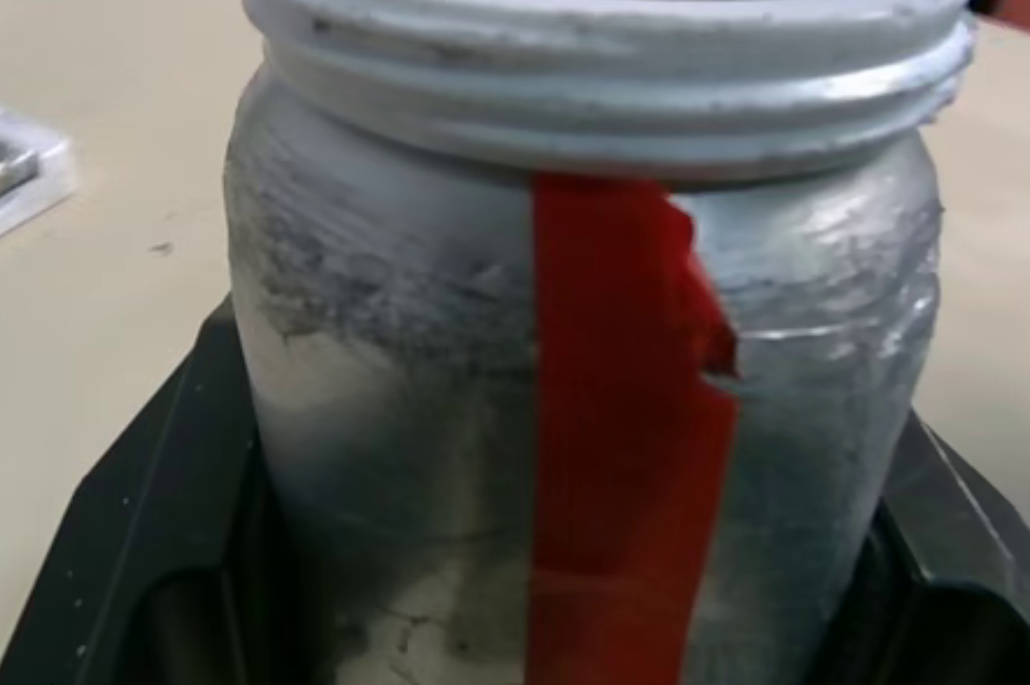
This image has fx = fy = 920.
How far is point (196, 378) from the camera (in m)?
0.072
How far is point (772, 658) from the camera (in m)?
0.062
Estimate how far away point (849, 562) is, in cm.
6.1
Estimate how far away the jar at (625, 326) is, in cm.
6.0
